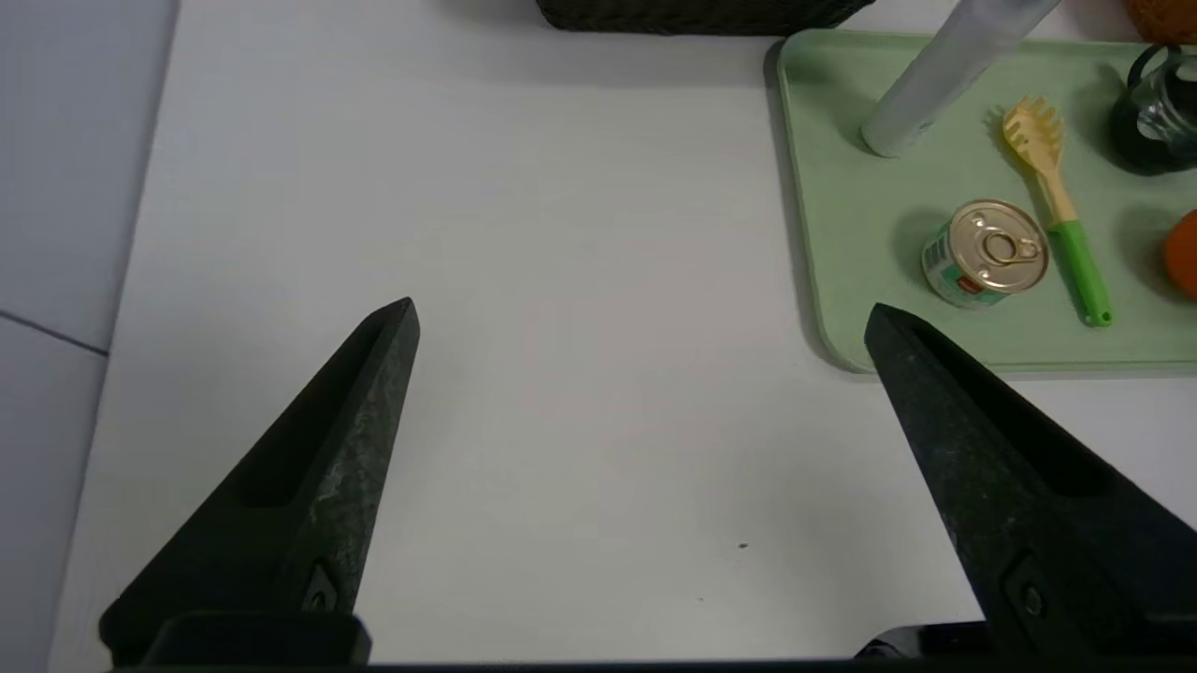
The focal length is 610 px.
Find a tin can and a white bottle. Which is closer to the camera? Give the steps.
Tin can: at (987, 249), depth: about 37.7 cm
White bottle: at (987, 26), depth: about 32.3 cm
Compare the depths: 32.3 < 37.7
Closer: white bottle
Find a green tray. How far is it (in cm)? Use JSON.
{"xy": [879, 202], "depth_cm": 42.3}
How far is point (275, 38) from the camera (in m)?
0.426
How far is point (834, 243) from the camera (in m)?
0.409
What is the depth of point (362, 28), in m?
0.435
